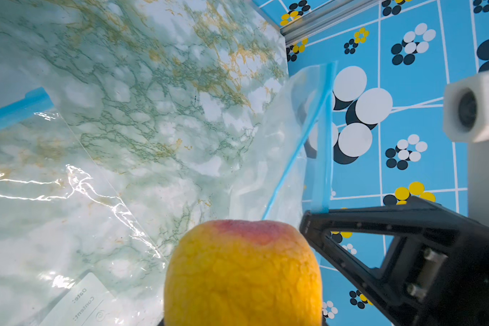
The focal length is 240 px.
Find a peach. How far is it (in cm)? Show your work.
Location: (242, 313)
Edge pixels: (164, 316), (321, 316)
Apparent span = 321 - 164 = 157 px
Actual span ~ 5.1 cm
Depth = focal length * actual span / apparent span = 240 * 5.1 / 157 = 7.8 cm
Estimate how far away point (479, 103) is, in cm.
12.3
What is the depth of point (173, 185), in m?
0.311
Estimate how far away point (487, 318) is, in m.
0.112
